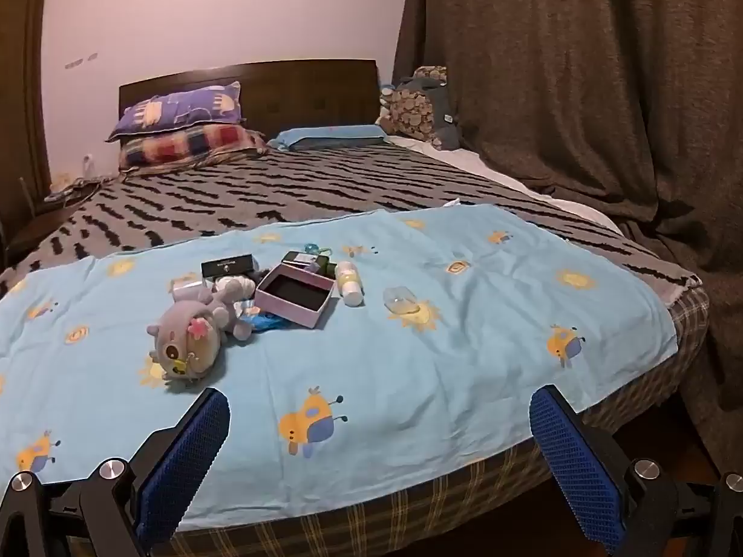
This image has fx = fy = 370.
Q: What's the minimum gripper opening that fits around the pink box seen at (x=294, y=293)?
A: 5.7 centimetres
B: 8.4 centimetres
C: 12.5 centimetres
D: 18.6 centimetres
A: B: 8.4 centimetres
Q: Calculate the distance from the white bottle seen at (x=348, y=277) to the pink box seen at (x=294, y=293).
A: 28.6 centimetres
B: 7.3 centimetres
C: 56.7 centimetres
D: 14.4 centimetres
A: B: 7.3 centimetres
